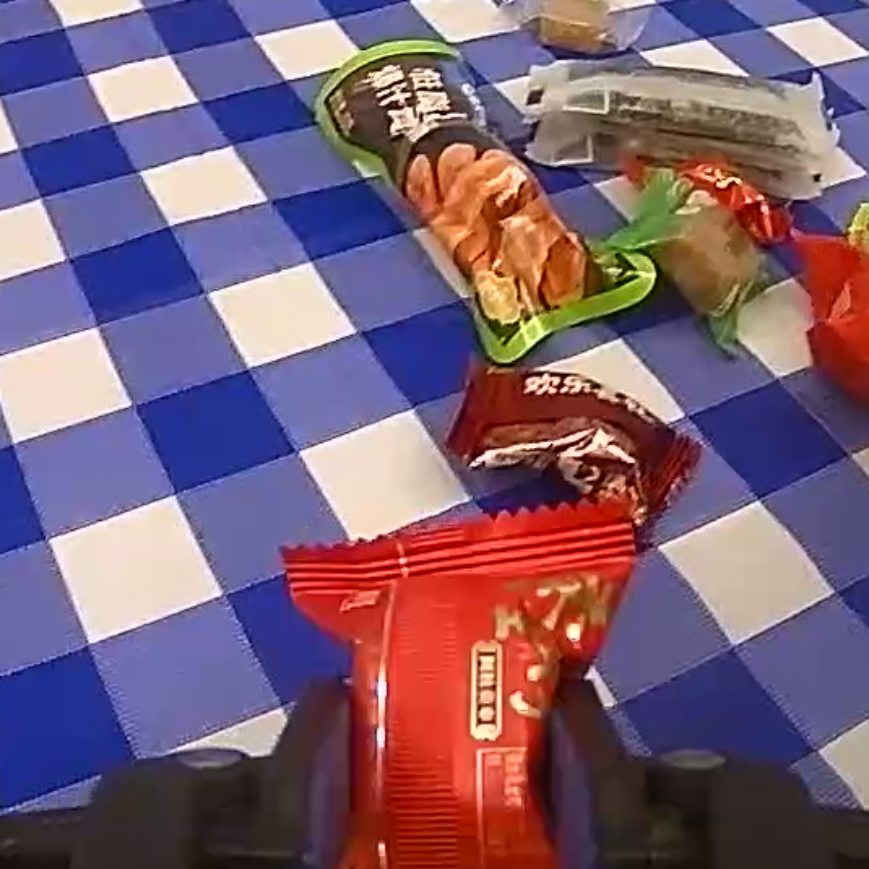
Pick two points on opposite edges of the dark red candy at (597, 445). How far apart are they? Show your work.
Actual span ≈ 5.2 cm
Endpoints: (463, 401), (688, 475)
Span in pixels = √((688 - 463)² + (475 - 401)²) = 237 px
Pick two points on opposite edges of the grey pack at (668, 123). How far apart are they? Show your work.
Actual span ≈ 9.3 cm
Endpoints: (517, 103), (838, 147)
Span in pixels = √((838 - 517)² + (147 - 103)²) = 324 px
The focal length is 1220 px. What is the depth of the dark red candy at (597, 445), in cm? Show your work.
Distance from the camera = focal length · actual span / span in pixels = 1220 · 5.2 / 237 = 26.8 cm
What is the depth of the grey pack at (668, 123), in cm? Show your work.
Distance from the camera = focal length · actual span / span in pixels = 1220 · 9.3 / 324 = 35.0 cm
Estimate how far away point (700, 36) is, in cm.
40.2
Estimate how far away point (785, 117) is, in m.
0.331
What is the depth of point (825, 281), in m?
0.289
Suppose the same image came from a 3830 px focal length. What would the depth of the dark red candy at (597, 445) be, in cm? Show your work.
Distance from the camera = focal length · actual span / span in pixels = 3830 · 5.2 / 237 = 84.0 cm
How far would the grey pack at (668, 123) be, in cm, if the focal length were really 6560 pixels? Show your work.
Distance from the camera = focal length · actual span / span in pixels = 6560 · 9.3 / 324 = 188.3 cm
